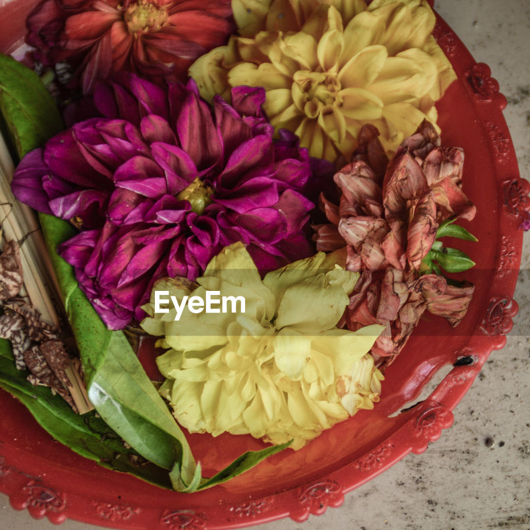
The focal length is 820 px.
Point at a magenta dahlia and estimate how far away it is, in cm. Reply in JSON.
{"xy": [167, 190], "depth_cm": 23.5}
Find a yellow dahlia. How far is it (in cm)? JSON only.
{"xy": [262, 350], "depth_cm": 23.7}
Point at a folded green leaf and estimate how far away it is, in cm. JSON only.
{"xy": [95, 339], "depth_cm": 24.4}
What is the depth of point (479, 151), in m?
0.279
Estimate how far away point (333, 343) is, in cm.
23.7
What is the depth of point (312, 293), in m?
0.239
